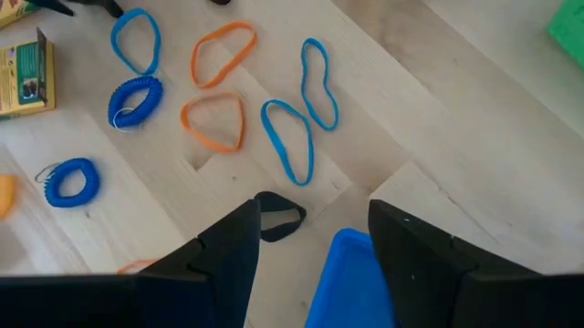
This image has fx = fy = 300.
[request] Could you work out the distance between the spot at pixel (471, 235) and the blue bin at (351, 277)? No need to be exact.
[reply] approx. 9 centimeters
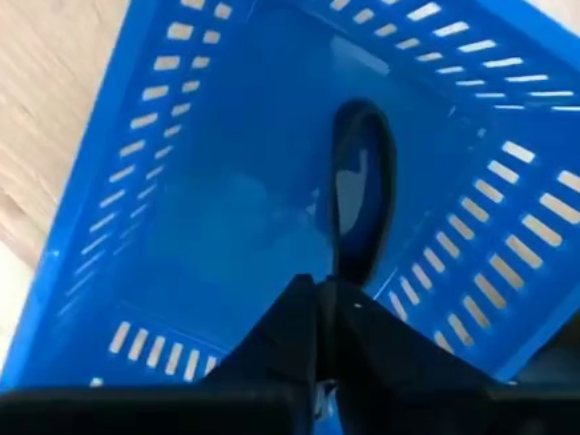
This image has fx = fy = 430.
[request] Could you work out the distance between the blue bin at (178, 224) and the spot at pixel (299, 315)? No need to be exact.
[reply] approx. 8 centimeters
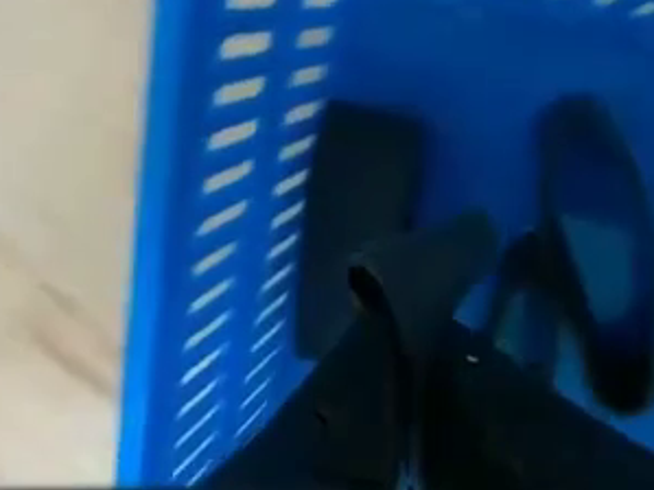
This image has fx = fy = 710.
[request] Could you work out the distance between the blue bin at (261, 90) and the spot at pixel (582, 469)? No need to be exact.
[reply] approx. 8 centimeters
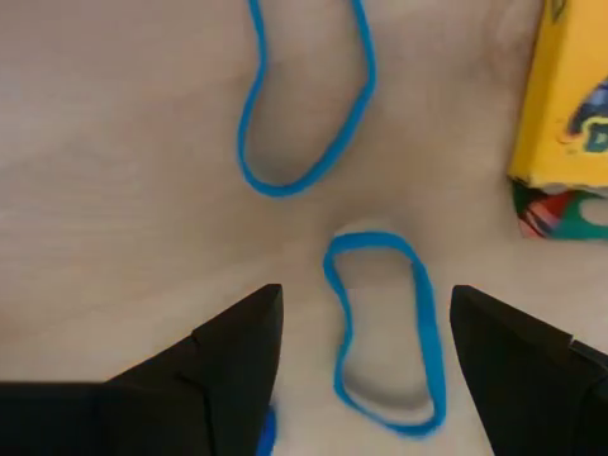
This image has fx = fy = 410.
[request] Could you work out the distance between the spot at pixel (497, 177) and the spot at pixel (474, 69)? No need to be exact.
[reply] approx. 3 centimeters
